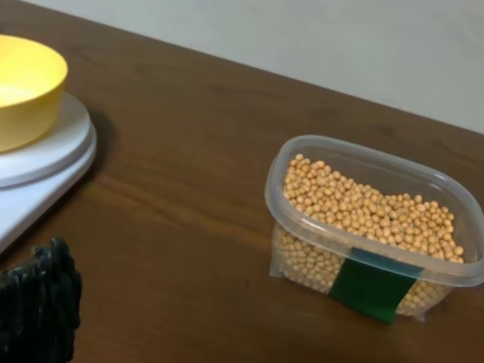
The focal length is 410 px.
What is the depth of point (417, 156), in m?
0.49
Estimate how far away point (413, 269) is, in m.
0.25
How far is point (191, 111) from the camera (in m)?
0.47
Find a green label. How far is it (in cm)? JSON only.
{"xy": [370, 288], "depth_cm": 27.6}
